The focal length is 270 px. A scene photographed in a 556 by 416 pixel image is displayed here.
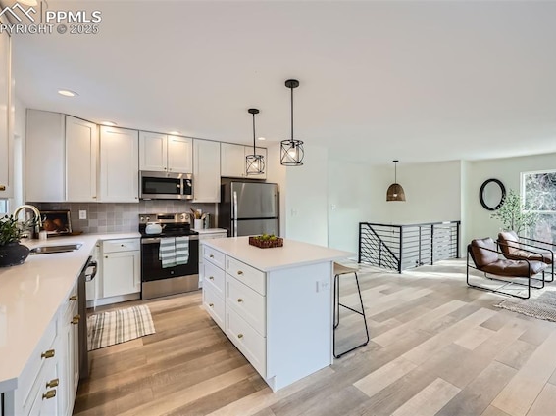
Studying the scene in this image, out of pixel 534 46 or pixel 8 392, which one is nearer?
pixel 8 392

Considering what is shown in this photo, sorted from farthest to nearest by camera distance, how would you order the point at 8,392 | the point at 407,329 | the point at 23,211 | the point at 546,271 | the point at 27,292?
1. the point at 546,271
2. the point at 23,211
3. the point at 407,329
4. the point at 27,292
5. the point at 8,392

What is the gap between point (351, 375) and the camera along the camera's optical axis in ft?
6.82

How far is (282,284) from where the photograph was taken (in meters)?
1.98

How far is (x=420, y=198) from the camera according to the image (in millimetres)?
6935

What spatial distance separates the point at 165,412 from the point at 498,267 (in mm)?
4553

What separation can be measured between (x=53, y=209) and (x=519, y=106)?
5656 millimetres

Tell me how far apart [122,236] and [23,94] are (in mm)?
1818

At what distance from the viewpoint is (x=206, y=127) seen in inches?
148

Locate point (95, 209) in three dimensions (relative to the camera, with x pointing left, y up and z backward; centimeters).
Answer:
(258, -3, -400)

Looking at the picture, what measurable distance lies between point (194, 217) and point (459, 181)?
5.86 m

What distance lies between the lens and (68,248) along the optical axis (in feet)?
9.02

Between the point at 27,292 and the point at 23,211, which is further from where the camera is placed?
the point at 23,211

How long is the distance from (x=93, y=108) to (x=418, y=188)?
697 centimetres

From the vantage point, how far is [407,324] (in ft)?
9.50

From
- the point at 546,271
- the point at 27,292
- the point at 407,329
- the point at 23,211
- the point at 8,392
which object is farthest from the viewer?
the point at 546,271

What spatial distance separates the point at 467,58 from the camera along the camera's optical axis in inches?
72.5

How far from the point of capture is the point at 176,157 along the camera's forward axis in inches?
167

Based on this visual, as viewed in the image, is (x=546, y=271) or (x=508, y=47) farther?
(x=546, y=271)

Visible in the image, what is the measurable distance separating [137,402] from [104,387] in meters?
0.36

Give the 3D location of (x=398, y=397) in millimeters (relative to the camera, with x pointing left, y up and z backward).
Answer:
(-840, -1319, -1829)

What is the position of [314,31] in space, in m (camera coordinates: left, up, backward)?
(-0.22, 1.07, -1.62)

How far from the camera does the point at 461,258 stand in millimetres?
6061
